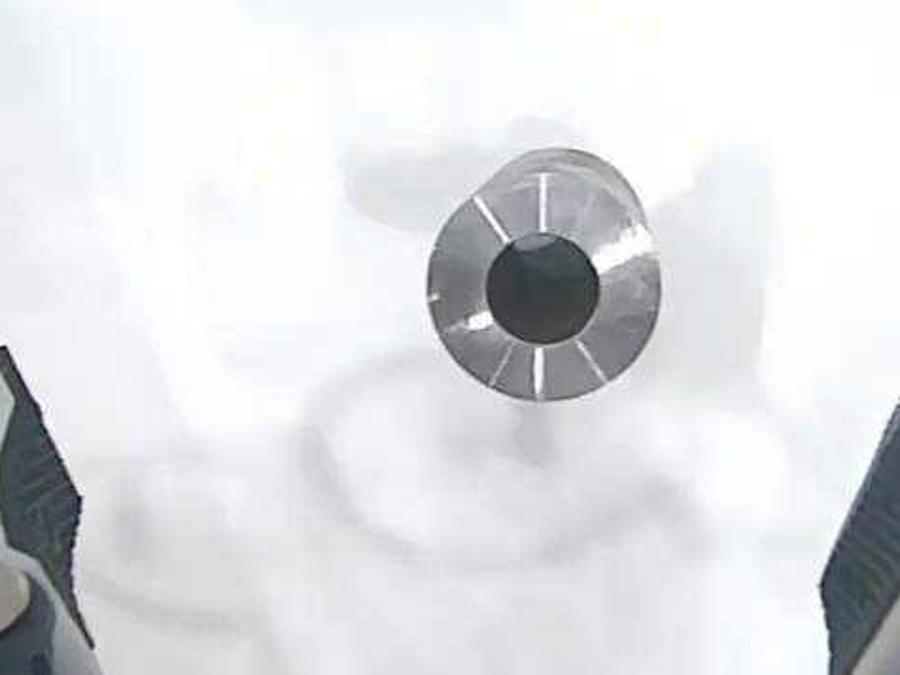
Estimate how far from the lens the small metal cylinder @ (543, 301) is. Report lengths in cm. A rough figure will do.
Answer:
14 centimeters
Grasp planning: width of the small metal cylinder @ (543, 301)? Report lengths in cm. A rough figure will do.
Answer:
4 centimeters
